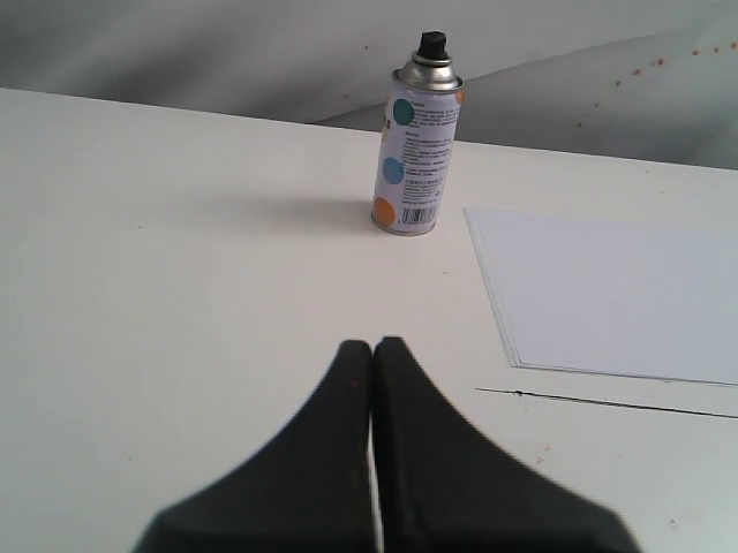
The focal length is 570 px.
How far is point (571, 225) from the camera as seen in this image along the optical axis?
54.9 centimetres

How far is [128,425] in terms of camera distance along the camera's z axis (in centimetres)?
31.4

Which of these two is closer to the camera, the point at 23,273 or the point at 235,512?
the point at 235,512

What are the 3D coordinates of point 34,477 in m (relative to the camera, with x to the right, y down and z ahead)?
(-0.165, 0.112, 0.284)

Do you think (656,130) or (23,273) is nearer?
(23,273)

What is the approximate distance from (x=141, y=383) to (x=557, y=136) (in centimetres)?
63.9

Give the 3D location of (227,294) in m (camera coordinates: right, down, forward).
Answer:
(-0.101, 0.031, 0.413)

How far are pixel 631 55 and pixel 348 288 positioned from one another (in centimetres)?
52.5

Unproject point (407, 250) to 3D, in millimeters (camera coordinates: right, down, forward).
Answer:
(35, 0, 484)

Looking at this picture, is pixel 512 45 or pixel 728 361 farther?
pixel 512 45

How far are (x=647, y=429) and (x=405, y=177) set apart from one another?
0.835 ft

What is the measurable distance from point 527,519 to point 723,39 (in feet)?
2.684

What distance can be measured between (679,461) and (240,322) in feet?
0.925

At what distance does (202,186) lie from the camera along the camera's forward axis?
0.539 meters

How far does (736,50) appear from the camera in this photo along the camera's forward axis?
0.708m

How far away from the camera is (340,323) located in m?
0.399

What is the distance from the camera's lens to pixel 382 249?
1.580 feet

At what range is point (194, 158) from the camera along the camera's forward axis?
585 millimetres

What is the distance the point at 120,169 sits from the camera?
0.549 metres

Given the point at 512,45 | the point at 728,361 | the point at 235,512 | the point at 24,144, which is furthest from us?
the point at 512,45

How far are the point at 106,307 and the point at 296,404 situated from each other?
0.511 ft

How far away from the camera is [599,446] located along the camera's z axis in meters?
0.332

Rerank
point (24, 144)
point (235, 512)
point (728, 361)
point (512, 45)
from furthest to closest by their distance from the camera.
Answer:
point (512, 45), point (24, 144), point (728, 361), point (235, 512)
